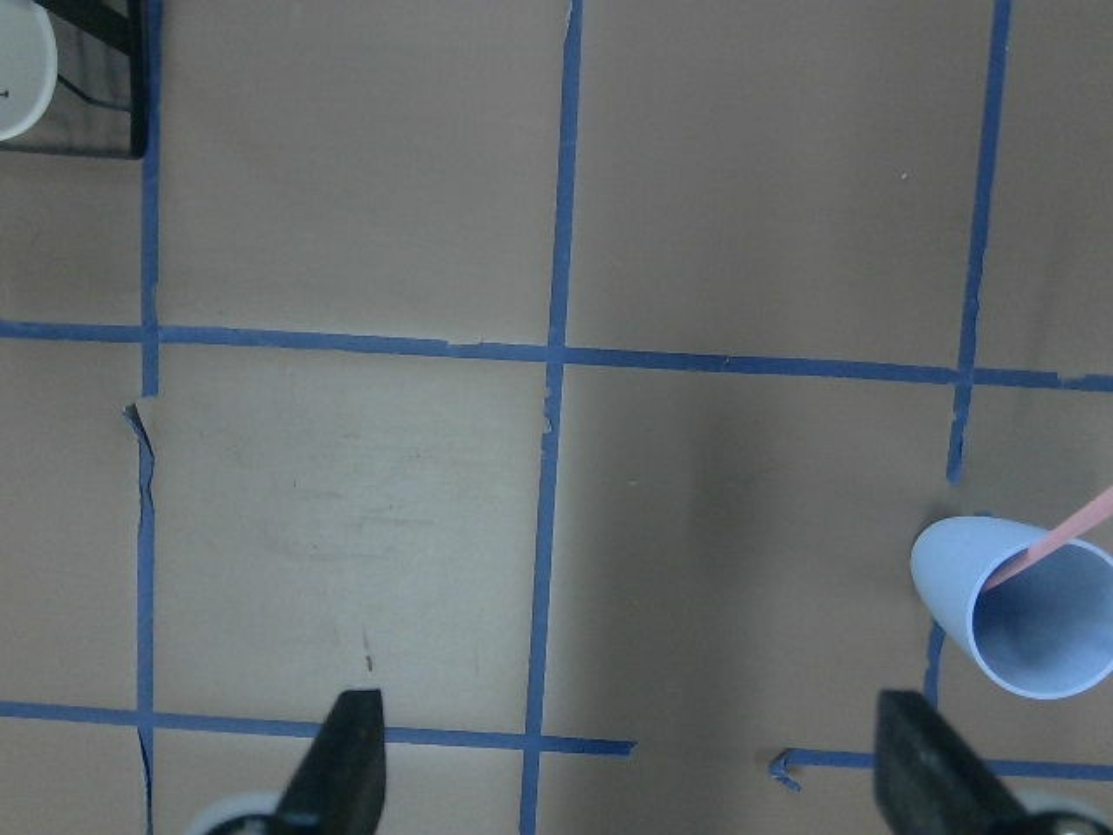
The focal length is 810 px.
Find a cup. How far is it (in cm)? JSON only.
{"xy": [1037, 630], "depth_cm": 43.8}
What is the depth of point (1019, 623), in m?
0.45
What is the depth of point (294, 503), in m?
0.48
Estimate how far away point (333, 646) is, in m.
0.49
